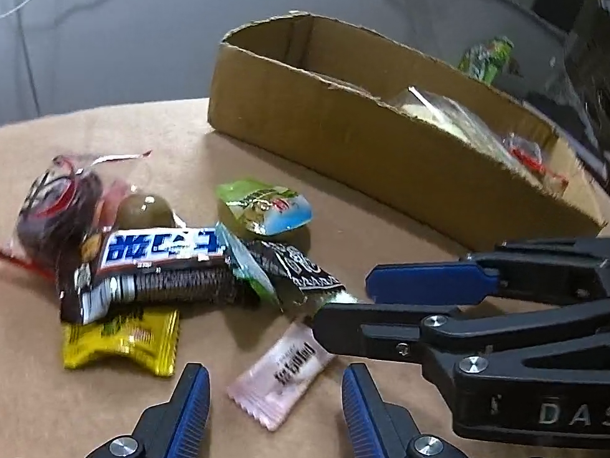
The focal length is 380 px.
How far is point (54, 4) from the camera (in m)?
0.408
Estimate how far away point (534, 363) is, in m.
0.068
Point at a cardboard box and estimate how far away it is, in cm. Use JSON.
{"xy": [346, 134], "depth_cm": 19.4}
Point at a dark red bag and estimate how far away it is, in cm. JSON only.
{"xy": [60, 209], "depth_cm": 13.1}
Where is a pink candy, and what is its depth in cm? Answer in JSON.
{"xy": [281, 375], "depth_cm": 13.9}
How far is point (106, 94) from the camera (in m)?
0.572
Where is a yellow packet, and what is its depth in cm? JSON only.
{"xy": [122, 341], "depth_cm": 12.5}
